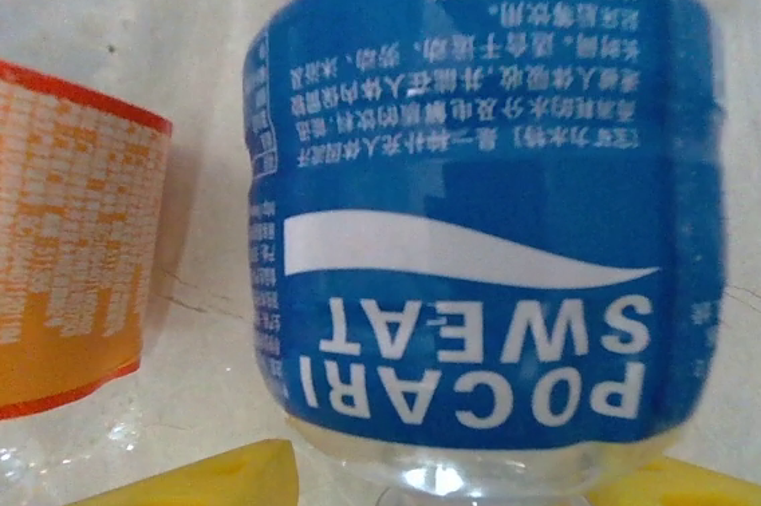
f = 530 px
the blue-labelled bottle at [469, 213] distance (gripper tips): 6 centimetres
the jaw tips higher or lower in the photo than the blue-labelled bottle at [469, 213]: lower
